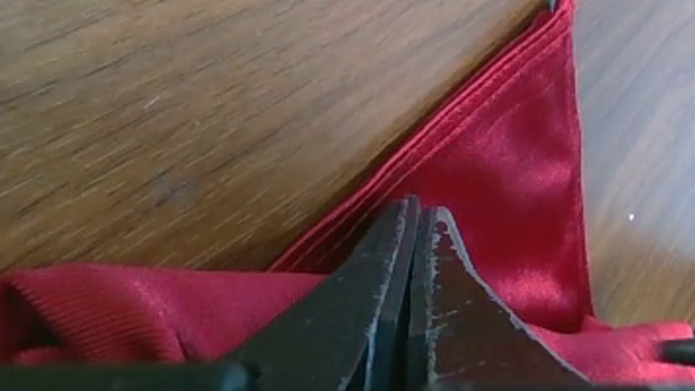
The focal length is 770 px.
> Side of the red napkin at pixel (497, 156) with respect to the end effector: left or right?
Right.
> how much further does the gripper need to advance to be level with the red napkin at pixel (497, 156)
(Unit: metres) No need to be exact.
Approximately 0.03 metres.
